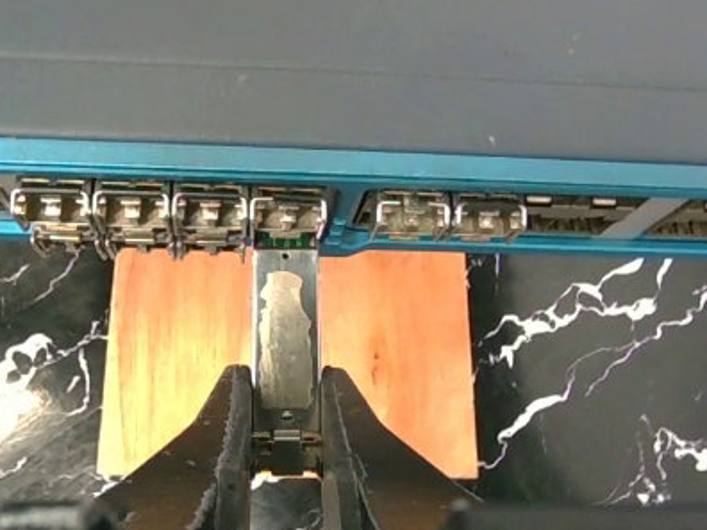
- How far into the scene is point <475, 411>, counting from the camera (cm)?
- 43.5 cm
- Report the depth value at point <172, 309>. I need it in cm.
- 42.5 cm
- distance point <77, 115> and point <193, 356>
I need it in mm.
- 312 mm
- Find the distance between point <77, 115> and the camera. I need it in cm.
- 11.9 cm
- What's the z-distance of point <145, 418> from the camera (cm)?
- 40.2 cm
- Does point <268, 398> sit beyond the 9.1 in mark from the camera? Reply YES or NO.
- NO
